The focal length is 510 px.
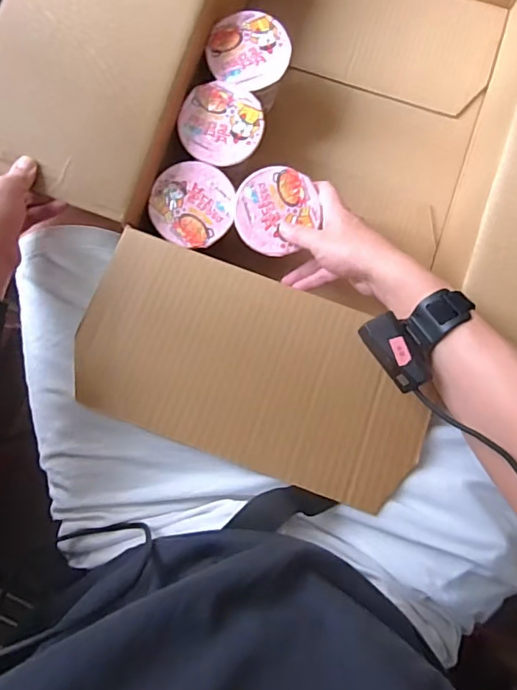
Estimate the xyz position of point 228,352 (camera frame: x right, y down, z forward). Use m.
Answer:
(-0.029, 0.003, 0.502)

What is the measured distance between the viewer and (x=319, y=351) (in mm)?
503

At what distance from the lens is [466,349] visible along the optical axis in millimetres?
421

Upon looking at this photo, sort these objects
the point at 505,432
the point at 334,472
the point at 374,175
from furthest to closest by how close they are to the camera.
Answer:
the point at 374,175, the point at 334,472, the point at 505,432

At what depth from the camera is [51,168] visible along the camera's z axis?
1.636ft

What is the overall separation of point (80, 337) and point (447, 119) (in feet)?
1.808

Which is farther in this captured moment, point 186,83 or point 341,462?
point 186,83

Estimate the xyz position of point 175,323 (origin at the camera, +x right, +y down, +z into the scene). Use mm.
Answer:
(-81, -25, 507)

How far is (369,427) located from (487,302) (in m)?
0.176

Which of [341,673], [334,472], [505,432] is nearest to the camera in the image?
[341,673]

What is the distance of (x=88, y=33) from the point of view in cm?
49.2

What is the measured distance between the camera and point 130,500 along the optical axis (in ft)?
1.664

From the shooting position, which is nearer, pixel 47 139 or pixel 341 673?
pixel 341 673

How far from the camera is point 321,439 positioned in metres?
0.491

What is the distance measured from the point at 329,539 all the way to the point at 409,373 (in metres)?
0.178

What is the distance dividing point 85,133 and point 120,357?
23.3cm

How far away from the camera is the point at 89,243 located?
538 millimetres

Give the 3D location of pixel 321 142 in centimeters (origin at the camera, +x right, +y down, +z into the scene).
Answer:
(8.7, -28.3, 66.7)

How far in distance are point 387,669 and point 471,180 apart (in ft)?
1.871

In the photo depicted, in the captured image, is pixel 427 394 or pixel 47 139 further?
pixel 47 139

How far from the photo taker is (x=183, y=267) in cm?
51.7

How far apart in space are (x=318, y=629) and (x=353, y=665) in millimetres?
35

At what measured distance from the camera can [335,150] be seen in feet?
2.193
